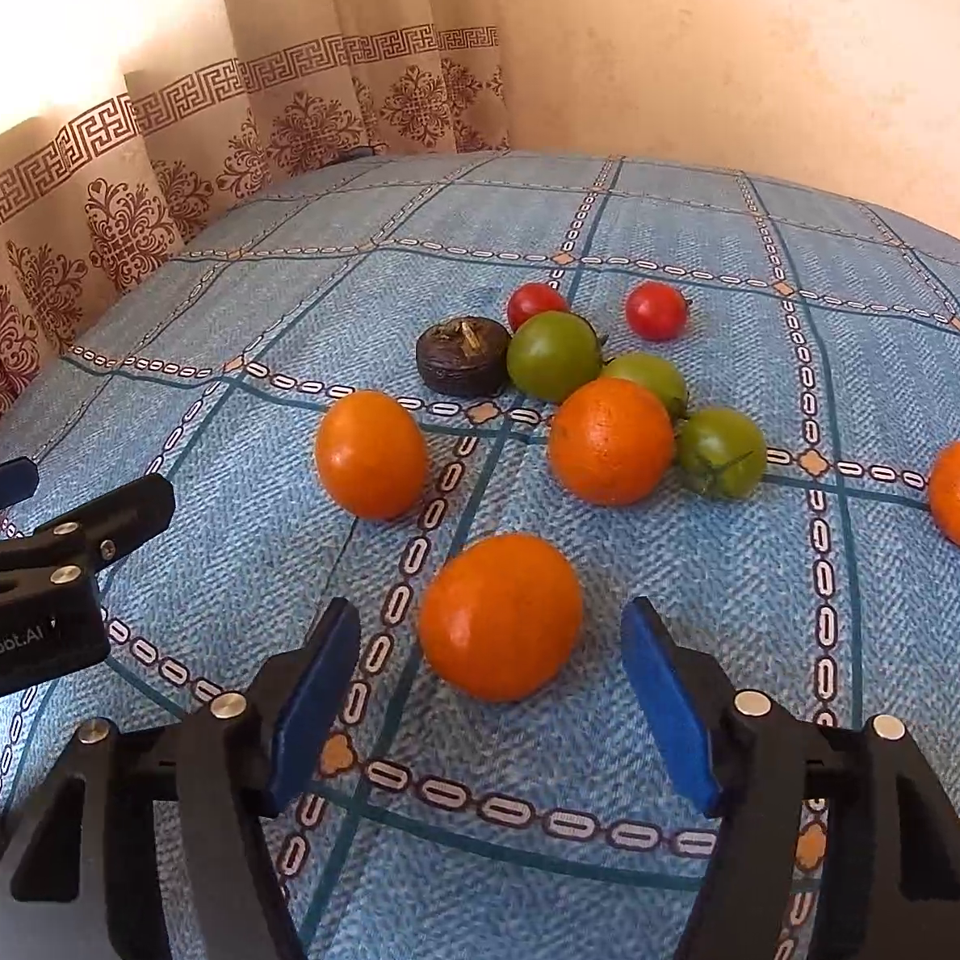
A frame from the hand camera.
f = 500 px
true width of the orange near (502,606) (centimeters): 4
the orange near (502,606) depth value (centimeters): 11
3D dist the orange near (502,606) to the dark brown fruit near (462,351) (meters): 0.11
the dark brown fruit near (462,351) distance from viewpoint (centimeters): 18
